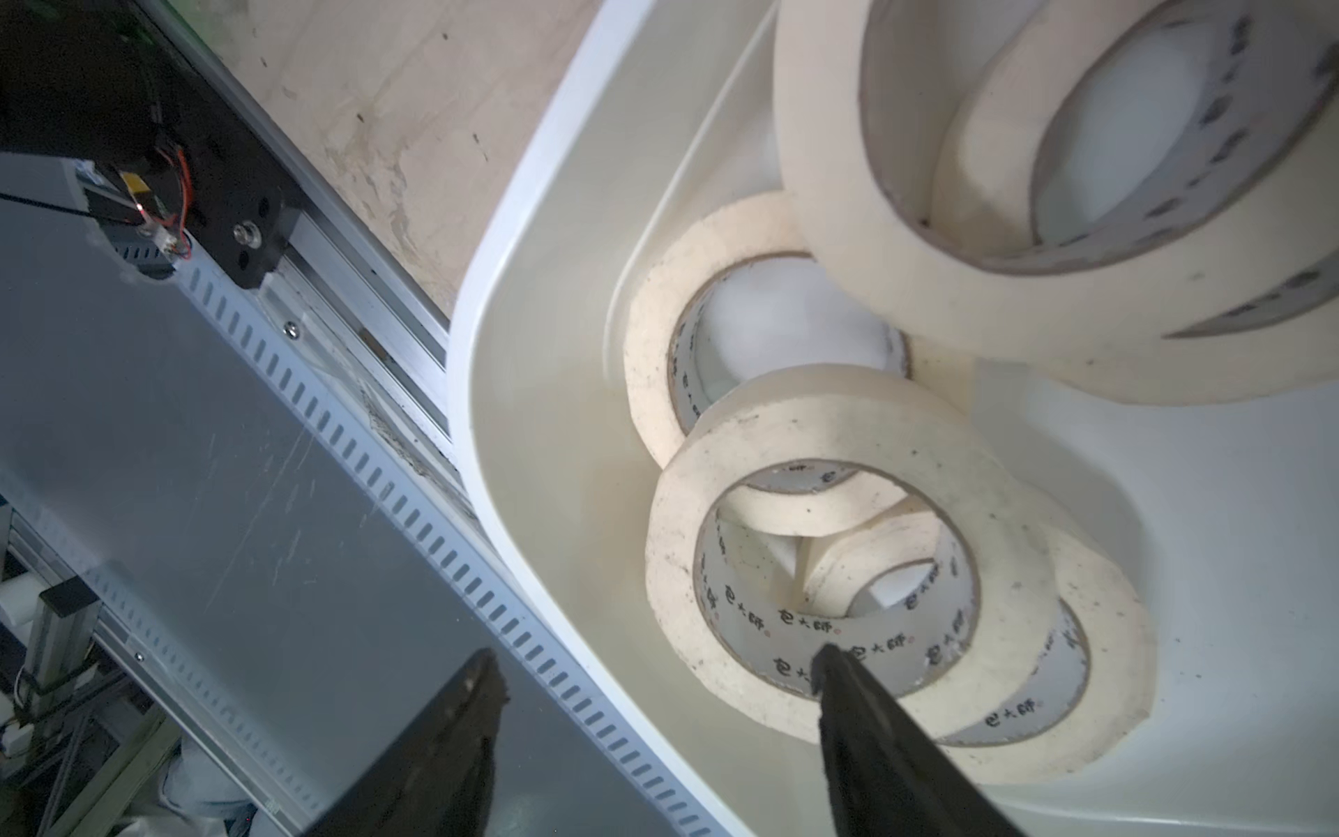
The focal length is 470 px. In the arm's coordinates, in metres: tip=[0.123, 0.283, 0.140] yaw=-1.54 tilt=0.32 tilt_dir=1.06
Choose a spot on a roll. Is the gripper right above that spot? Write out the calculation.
Roll: pixel (950, 649)
Spot straight below the gripper: (713, 534)
Gap right in the picture ≈ 0.070 m
Gap up in the picture ≈ -0.024 m
Picture right, in the arm's axes = (cos(yaw), sin(yaw)) = (cos(-1.54), sin(-1.54)) = (0.031, -1.000)
Picture up, in the arm's axes = (-sin(yaw), cos(yaw)) = (1.000, 0.031)
Move = gap right × picture right + gap up × picture up = 0.070 × (0.031, -1.000) + (-0.024) × (1.000, 0.031) = (-0.022, -0.071) m
New position = tip + move = (0.123, 0.283) + (-0.022, -0.071) = (0.101, 0.212) m
Distance to move = √((-0.022)² + (-0.071)²) = 0.074 m
Lined up (within 0.02 m)? 0.074 ≥ 0.02, so no
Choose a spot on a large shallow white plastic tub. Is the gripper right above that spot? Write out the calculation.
Large shallow white plastic tub: pixel (1201, 492)
Spot straight below the gripper: (713, 534)
Gap right in the picture ≈ 0.164 m
Gap up in the picture ≈ 0.003 m
Picture right, in the arm's axes = (cos(yaw), sin(yaw)) = (cos(-1.54), sin(-1.54)) = (0.031, -1.000)
Picture up, in the arm's axes = (-sin(yaw), cos(yaw)) = (1.000, 0.031)
Move = gap right × picture right + gap up × picture up = 0.164 × (0.031, -1.000) + 0.003 × (1.000, 0.031) = (0.008, -0.164) m
New position = tip + move = (0.123, 0.283) + (0.008, -0.164) = (0.131, 0.119) m
Distance to move = √(0.008² + (-0.164)²) = 0.164 m
Lined up (within 0.02 m)? 0.164 ≥ 0.02, so no
